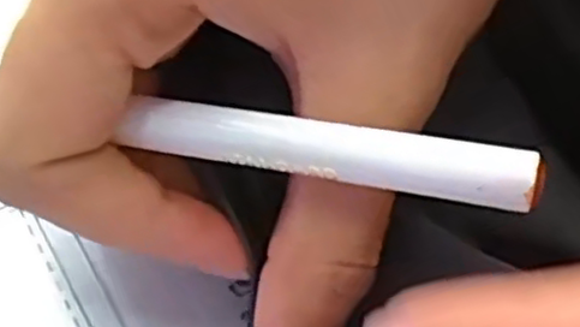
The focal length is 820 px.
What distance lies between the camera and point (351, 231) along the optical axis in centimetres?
14.0

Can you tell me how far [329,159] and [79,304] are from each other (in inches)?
2.47

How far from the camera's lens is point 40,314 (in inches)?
6.29

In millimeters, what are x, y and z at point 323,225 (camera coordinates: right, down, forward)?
(6, 11, 141)

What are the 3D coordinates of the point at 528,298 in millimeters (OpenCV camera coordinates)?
(25, 14, 86)

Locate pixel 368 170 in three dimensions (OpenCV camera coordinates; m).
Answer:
(0.012, 0.001, 0.130)

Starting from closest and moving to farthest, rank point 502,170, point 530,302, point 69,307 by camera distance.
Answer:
point 530,302 < point 502,170 < point 69,307

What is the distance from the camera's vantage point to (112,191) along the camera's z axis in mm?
133

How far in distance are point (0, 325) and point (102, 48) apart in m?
0.068

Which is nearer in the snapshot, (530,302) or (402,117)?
(530,302)

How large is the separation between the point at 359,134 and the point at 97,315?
0.065m

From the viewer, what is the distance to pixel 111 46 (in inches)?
4.81

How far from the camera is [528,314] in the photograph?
8.4 centimetres

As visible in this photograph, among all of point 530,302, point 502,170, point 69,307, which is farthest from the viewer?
point 69,307

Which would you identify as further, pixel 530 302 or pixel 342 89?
pixel 342 89

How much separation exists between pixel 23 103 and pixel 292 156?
1.69 inches

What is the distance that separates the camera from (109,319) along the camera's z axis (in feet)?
0.523

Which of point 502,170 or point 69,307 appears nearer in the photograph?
point 502,170

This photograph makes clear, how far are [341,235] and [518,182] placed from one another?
0.032 meters

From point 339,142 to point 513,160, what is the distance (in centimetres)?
2.7

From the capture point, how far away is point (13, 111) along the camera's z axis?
0.413 ft

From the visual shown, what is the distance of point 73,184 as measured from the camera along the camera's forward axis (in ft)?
0.423

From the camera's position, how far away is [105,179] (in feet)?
0.432
